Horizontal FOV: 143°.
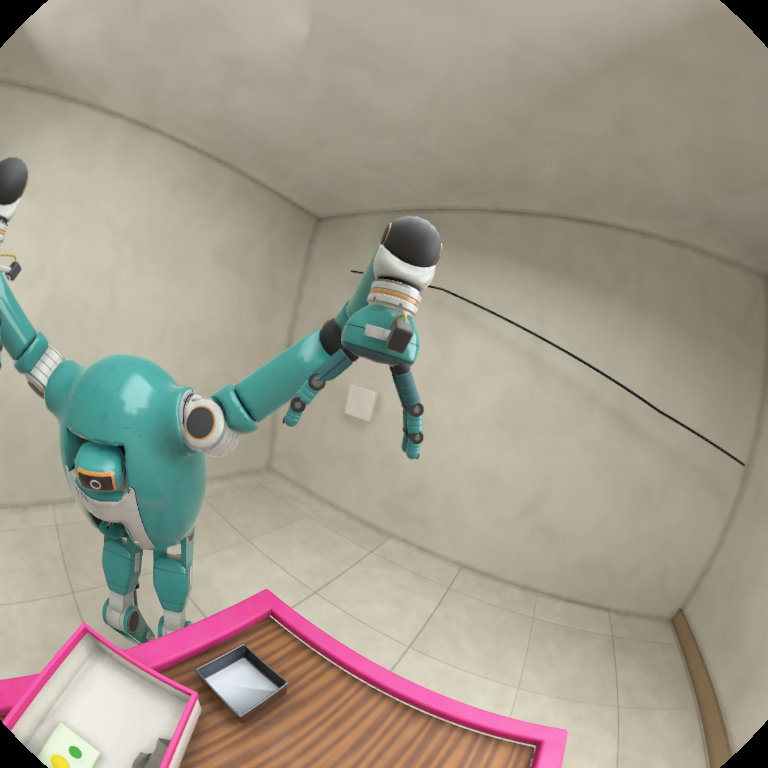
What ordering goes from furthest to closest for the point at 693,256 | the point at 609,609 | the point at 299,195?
the point at 299,195 > the point at 609,609 > the point at 693,256

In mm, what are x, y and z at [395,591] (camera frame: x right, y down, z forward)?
(69, 1247, 1558)

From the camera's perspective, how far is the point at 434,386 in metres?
2.072

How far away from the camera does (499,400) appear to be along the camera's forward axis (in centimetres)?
185.2

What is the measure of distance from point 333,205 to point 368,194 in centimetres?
44.0

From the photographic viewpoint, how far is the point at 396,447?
2200mm

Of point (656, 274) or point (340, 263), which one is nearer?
point (656, 274)

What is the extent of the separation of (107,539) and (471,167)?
7.682ft

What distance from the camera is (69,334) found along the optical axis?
1.124 m

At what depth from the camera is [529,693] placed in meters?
0.791

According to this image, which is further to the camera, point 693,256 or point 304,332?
point 304,332

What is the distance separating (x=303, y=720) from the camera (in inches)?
11.19

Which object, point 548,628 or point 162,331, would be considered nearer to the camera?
point 548,628

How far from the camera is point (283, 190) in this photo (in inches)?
83.87

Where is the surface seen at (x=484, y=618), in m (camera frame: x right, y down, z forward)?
(0.590, 1.377, 1.372)

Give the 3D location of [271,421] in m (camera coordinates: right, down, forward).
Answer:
(-1.085, 0.362, 2.817)

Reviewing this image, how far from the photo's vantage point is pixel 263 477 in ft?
8.751

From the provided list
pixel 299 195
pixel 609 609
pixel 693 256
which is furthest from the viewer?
pixel 299 195

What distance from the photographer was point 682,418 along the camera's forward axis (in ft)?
4.062

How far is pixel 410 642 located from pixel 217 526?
142.8 cm

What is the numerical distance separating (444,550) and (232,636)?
1859 millimetres

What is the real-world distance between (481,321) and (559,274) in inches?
24.40

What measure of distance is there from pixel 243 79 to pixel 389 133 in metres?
0.839
